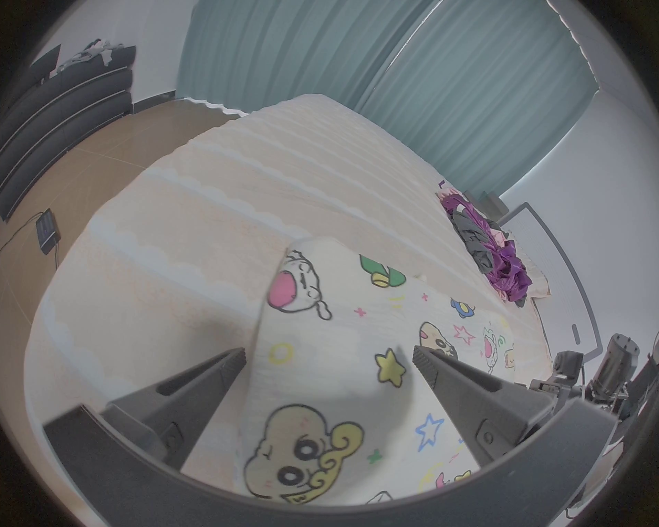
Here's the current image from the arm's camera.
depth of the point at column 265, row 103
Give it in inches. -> Approximately 43.4 inches
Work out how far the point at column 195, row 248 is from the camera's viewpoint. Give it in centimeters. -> Approximately 10.5 centimeters
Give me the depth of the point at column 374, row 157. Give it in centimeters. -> Approximately 41.2 centimeters
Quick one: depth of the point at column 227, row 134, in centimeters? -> Approximately 19.9 centimeters
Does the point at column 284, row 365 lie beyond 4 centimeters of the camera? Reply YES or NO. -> YES
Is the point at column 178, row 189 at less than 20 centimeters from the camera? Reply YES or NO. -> YES
